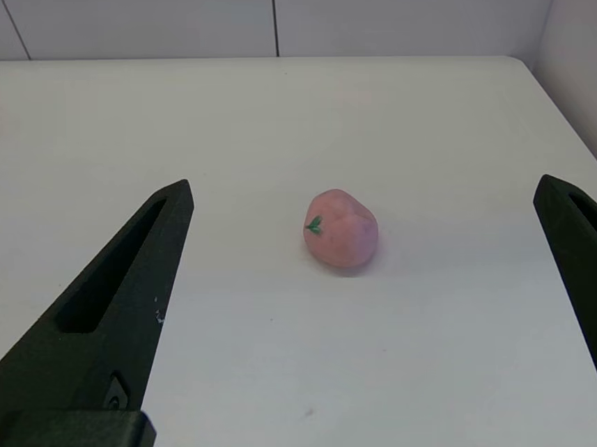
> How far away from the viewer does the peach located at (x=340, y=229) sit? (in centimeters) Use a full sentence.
The distance from the camera to the peach located at (x=340, y=229) is 30.9 cm.
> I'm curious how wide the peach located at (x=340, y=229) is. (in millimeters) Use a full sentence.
The real-world width of the peach located at (x=340, y=229) is close to 56 mm.
